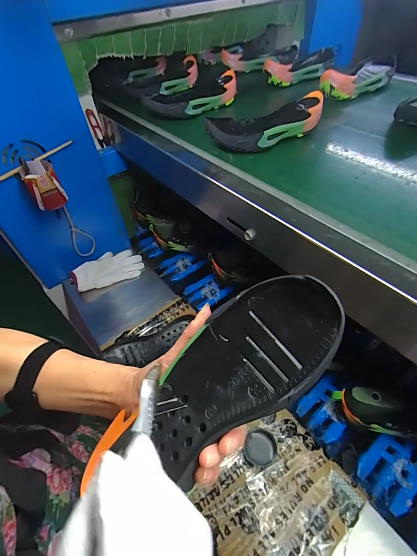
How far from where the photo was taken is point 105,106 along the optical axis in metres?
0.701

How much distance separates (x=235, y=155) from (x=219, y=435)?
44.2 cm

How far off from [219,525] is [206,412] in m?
0.367

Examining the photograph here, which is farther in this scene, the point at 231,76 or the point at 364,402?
the point at 231,76

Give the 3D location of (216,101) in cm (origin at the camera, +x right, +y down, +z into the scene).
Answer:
(1.8, -40.5, 63.8)

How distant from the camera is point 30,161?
595mm

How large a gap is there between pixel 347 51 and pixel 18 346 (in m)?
1.350

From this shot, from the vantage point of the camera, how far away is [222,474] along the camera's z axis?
0.494m

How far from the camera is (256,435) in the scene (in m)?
0.523

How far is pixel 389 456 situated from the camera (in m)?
0.530

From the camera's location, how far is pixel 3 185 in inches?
24.68

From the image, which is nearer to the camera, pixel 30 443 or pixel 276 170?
pixel 30 443

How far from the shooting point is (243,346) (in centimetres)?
23.7

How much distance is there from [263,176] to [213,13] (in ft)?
1.838

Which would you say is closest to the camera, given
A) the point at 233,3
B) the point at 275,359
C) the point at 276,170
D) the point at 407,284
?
the point at 275,359

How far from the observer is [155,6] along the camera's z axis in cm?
60.9

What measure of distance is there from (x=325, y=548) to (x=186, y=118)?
831mm

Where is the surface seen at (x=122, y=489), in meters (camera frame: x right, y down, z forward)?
(-0.048, 0.117, 0.153)

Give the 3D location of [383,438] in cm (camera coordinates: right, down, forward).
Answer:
(34.6, 31.6, 54.7)

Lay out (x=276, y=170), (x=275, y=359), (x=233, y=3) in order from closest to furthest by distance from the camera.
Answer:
(x=275, y=359)
(x=276, y=170)
(x=233, y=3)

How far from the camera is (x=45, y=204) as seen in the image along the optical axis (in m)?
0.617

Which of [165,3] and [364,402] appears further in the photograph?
[165,3]

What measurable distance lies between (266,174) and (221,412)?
1.200 feet
